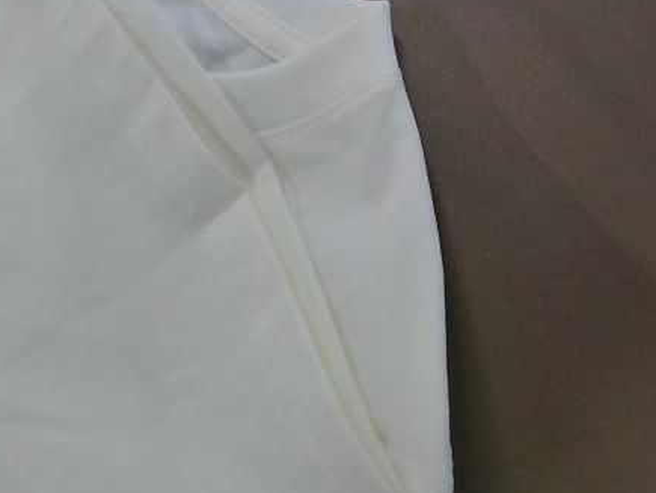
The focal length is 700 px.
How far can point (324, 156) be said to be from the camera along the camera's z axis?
0.202 metres

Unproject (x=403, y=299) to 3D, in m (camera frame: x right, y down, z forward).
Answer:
(0.020, 0.014, 0.184)

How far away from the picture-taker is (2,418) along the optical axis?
232mm

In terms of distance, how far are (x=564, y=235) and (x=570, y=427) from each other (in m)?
0.054

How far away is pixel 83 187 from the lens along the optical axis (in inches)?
8.90

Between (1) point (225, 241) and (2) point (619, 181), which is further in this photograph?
(1) point (225, 241)

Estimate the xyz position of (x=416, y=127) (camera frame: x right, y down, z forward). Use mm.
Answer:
(26, -35, 204)

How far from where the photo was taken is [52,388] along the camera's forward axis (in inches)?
8.97

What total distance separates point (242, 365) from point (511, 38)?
124mm

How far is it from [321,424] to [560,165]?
9.8 cm

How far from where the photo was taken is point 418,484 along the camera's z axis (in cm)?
16.8

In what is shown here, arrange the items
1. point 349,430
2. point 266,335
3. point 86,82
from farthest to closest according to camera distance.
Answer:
point 86,82
point 266,335
point 349,430

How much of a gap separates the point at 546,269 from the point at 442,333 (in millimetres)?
40

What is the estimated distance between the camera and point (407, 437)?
17.3 cm

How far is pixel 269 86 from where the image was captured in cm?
20.7

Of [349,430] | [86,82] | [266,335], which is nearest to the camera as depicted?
[349,430]

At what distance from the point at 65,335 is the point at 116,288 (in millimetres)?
23

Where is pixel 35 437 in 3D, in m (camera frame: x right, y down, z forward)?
(-0.091, 0.060, 0.229)

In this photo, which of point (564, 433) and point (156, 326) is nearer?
point (564, 433)

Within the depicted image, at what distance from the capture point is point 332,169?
20.1cm

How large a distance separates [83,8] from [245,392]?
13.3 centimetres

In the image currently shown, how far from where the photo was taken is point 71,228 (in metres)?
0.227

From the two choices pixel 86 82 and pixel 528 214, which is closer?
pixel 528 214
